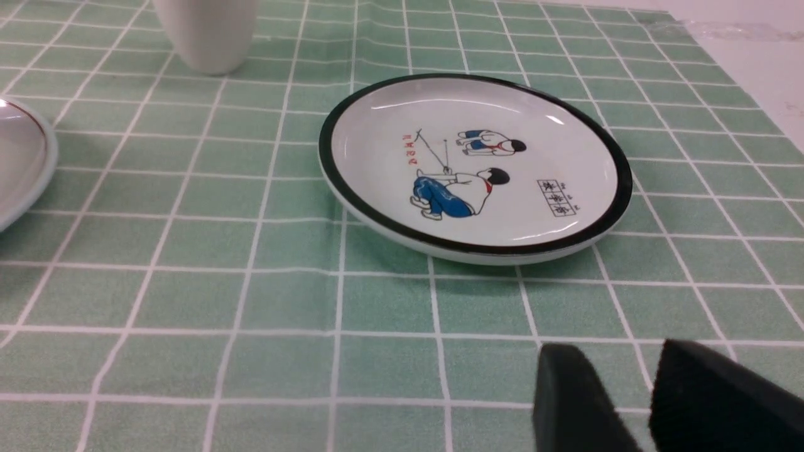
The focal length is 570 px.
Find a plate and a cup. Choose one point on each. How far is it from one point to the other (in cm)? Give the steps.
Plate: at (473, 167), depth: about 37.4 cm
Cup: at (208, 26), depth: about 39.9 cm
Offset across the image: about 20.9 cm
Depth offset = 39.9 - 37.4 = 2.5 cm
Straight-line distance = sqrt(offset across the image^2 + depth offset^2) = sqrt(20.9^2 + 2.5^2) = 21.0 cm
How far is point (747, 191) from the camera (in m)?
0.388
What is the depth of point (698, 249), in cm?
34.1
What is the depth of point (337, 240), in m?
0.319
